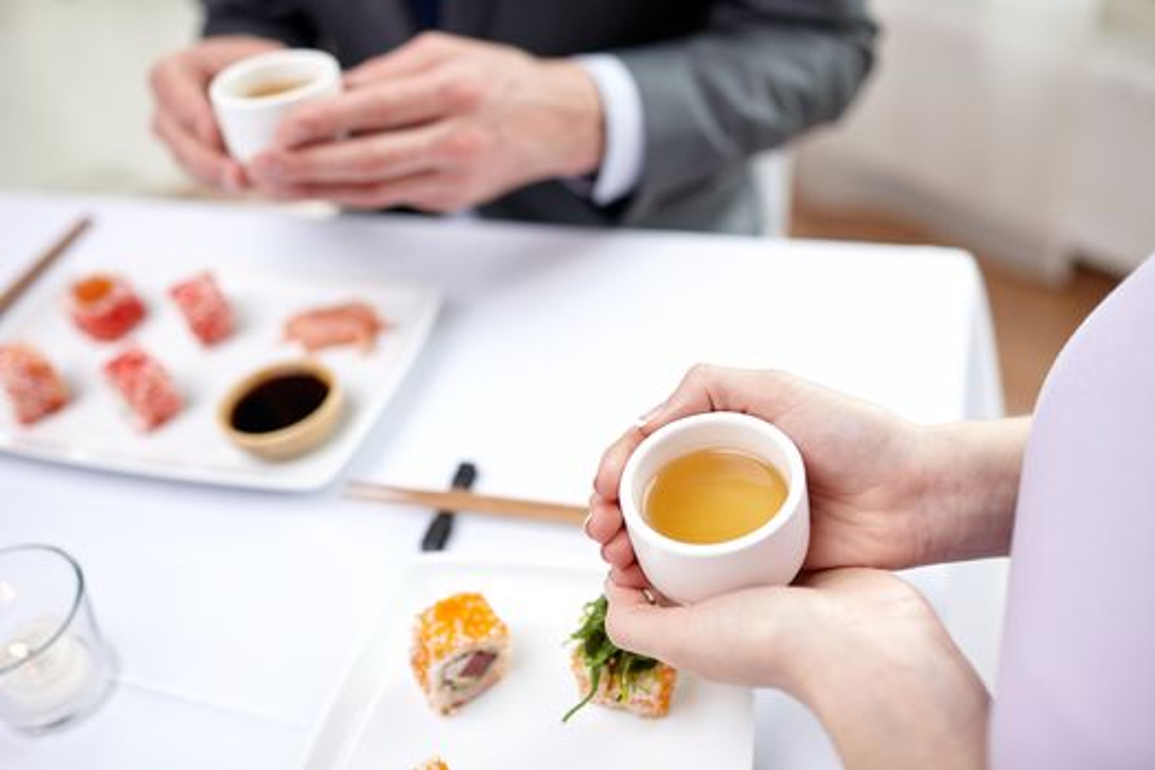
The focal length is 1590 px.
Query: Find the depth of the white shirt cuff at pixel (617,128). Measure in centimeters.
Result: 98.3 cm
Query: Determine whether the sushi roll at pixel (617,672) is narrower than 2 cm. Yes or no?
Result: no
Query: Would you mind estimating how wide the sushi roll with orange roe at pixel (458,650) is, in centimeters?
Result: 4.5 cm
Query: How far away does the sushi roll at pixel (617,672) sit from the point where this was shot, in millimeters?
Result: 725 mm
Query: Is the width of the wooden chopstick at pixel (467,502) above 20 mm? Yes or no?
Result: no
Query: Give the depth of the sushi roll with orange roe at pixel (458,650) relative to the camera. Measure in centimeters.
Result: 73.2 cm
